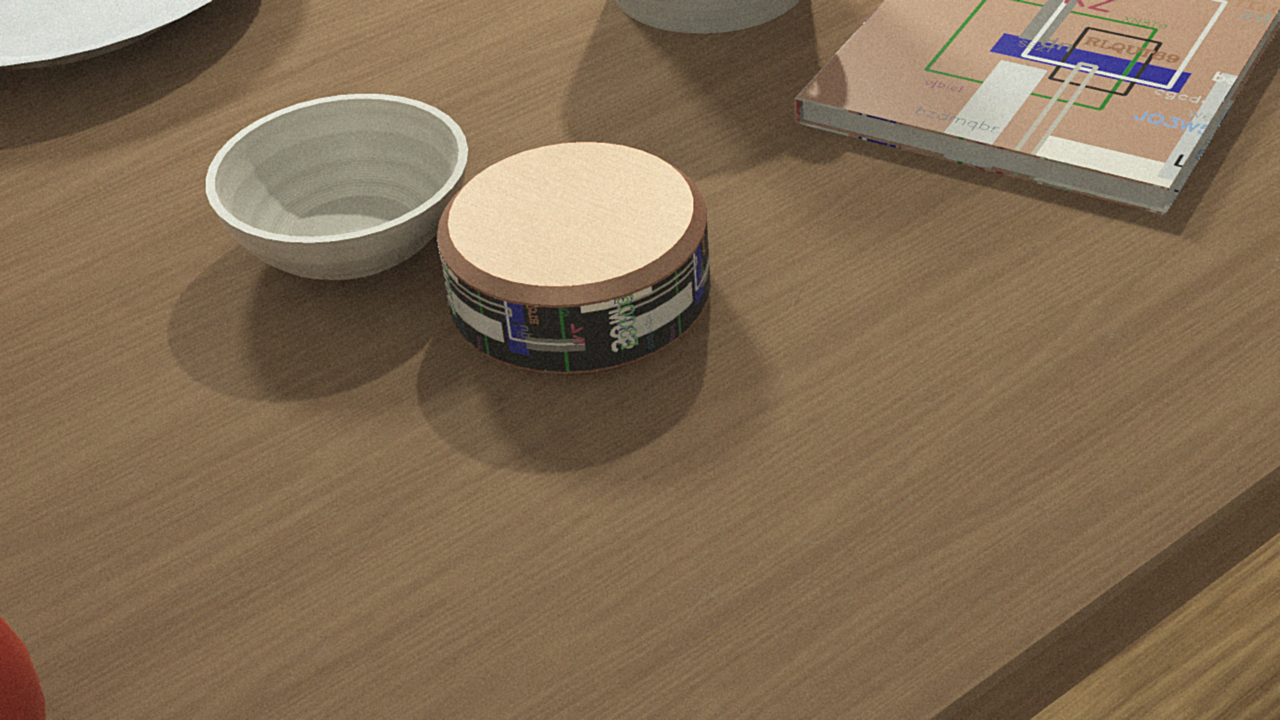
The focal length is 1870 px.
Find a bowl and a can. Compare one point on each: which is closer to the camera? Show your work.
Bowl: at (339, 183), depth ≈ 65.6 cm
Can: at (575, 258), depth ≈ 56.6 cm
Compare the depths: 56.6 < 65.6
Closer to the camera: can
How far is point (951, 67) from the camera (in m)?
0.68
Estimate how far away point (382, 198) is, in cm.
65.3
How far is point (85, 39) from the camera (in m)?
0.76
